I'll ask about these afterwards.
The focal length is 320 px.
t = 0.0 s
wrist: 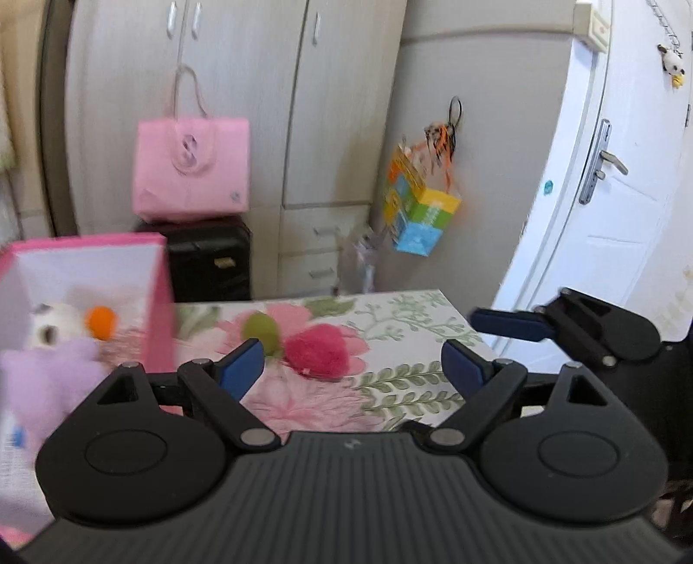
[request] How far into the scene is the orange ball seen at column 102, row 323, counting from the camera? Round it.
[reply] Around 25 centimetres.
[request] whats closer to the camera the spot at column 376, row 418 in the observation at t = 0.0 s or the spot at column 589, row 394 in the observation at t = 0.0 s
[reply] The spot at column 589, row 394 in the observation at t = 0.0 s is the nearer one.
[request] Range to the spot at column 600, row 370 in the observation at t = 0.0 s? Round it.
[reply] The spot at column 600, row 370 in the observation at t = 0.0 s sits about 14 centimetres away.
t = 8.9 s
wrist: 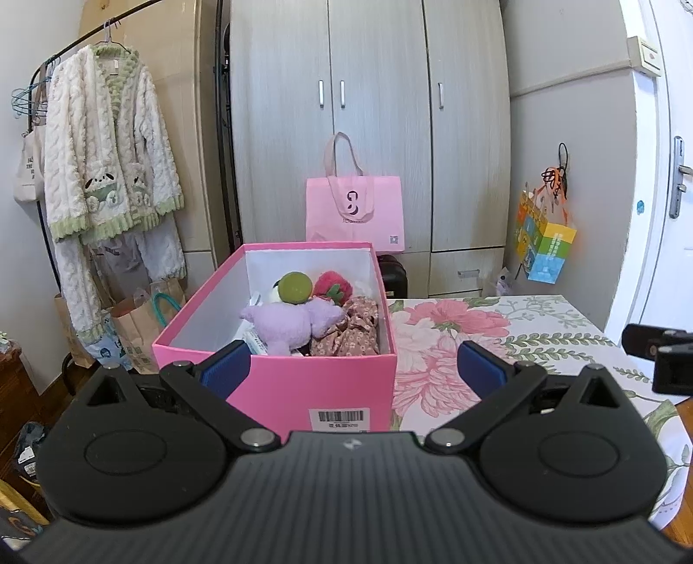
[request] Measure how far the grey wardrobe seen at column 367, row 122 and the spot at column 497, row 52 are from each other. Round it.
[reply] Roughly 62 centimetres in a straight line.
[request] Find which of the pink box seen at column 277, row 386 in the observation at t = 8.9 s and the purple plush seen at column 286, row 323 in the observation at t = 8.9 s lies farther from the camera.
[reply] The farther one is the purple plush.
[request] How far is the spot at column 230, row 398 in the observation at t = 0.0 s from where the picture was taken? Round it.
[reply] The camera is 8 centimetres from the spot at column 230, row 398 in the observation at t = 0.0 s.
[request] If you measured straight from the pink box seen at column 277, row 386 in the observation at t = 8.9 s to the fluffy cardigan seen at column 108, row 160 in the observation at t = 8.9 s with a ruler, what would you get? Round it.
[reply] ~92 centimetres
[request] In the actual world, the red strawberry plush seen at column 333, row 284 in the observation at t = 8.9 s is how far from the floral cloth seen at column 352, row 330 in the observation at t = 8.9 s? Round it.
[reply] approx 8 centimetres
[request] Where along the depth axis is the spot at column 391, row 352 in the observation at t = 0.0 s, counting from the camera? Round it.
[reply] Around 36 centimetres.
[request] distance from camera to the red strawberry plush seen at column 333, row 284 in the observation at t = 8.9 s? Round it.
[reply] I'd say 41 centimetres.
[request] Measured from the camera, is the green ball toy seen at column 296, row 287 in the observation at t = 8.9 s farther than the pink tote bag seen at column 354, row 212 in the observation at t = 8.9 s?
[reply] No.
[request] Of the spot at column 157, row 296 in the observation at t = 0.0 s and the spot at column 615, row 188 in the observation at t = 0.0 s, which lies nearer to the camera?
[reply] The spot at column 157, row 296 in the observation at t = 0.0 s sits closer.
